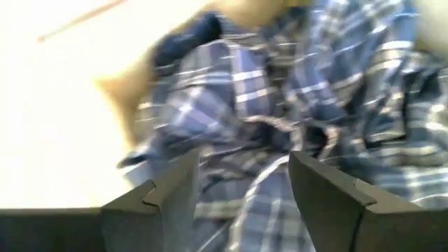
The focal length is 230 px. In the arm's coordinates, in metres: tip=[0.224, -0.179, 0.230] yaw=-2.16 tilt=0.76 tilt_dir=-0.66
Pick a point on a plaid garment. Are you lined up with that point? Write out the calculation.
Plaid garment: pixel (319, 85)
Going straight down, the gripper lands at: (229, 189)
Offset right in the image ≈ 0.071 m
Offset up in the image ≈ 0.079 m
Image right, in the arm's axes = (cos(yaw), sin(yaw)) = (cos(-2.16), sin(-2.16)) = (-0.556, -0.831)
Image up, in the arm's axes = (-sin(yaw), cos(yaw)) = (0.831, -0.556)
Move = offset right × image right + offset up × image up = 0.071 × (-0.556, -0.831) + 0.079 × (0.831, -0.556) = (0.026, -0.103) m
Target = tip + move = (0.224, -0.179) + (0.026, -0.103) = (0.250, -0.282) m
Length of the move = √(0.026² + (-0.103)²) = 0.106 m
Lined up (within 0.02 m)? 0.106 ≥ 0.02, so no
